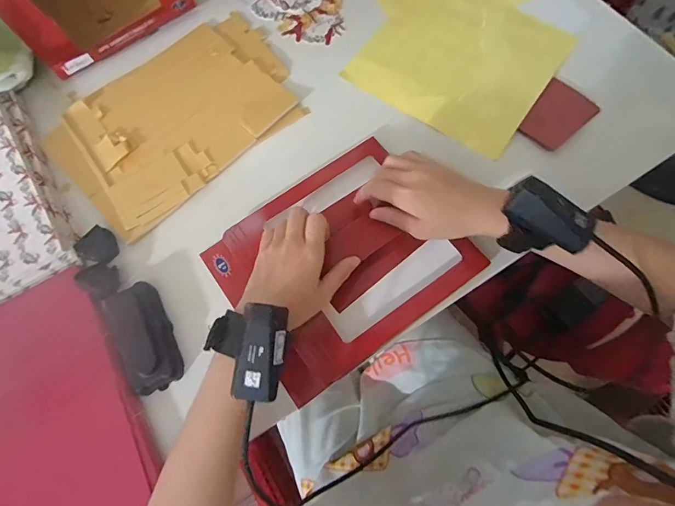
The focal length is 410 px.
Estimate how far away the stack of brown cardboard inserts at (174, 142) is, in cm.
50.0
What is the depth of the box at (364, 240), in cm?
42.9
